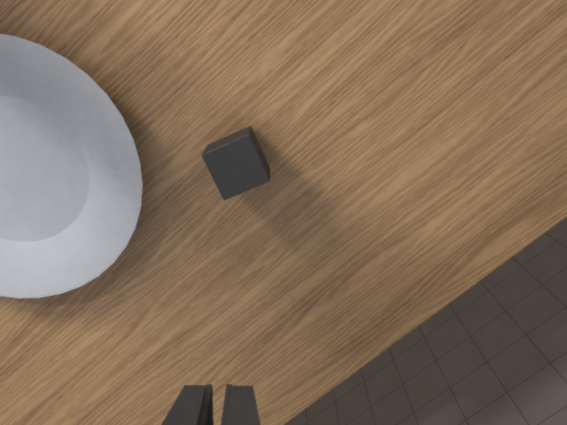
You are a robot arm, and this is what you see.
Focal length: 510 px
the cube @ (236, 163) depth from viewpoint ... 34 cm.
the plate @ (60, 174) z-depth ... 37 cm.
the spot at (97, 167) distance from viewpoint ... 36 cm.
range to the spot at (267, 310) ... 41 cm.
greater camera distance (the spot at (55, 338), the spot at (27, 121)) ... The spot at (55, 338).
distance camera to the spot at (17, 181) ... 37 cm.
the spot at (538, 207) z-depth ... 39 cm.
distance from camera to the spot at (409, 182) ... 38 cm.
